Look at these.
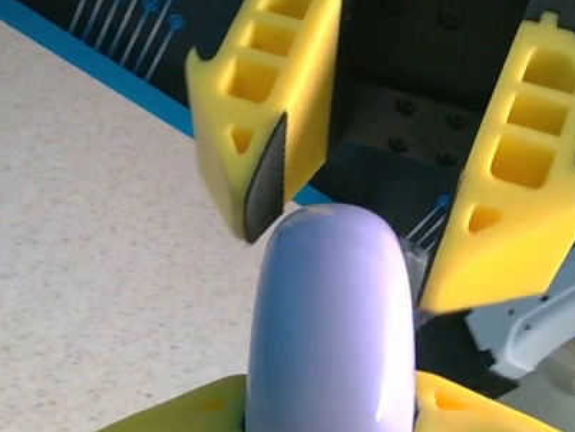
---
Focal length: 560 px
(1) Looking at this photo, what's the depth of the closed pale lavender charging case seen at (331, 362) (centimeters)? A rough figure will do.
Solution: 6
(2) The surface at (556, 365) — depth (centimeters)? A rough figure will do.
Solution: 81
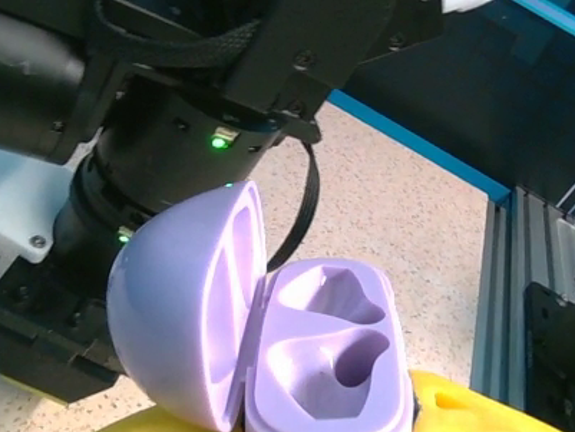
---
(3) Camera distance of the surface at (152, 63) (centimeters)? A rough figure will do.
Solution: 16
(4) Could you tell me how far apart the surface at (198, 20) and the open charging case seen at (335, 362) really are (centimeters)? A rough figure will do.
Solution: 13
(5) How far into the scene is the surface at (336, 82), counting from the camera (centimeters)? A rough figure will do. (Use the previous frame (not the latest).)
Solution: 15
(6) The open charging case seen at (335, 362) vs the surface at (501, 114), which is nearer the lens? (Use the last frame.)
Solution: open charging case seen at (335, 362)
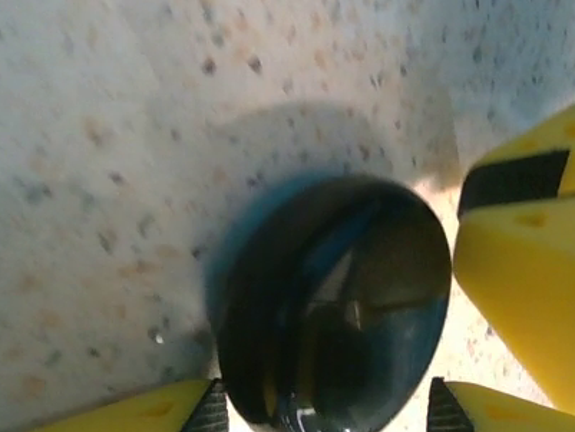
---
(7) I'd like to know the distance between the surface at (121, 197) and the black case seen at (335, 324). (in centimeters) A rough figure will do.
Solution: 4
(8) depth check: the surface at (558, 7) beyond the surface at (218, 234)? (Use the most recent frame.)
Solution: Yes.
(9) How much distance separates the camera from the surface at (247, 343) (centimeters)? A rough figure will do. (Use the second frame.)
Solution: 7
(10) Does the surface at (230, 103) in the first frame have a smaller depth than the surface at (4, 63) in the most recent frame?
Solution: No.
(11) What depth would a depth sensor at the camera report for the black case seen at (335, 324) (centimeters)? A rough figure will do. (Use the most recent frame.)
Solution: 9
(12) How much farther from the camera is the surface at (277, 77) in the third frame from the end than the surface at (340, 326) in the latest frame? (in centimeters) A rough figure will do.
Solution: 3
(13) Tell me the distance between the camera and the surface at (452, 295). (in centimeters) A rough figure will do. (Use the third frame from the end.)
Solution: 10
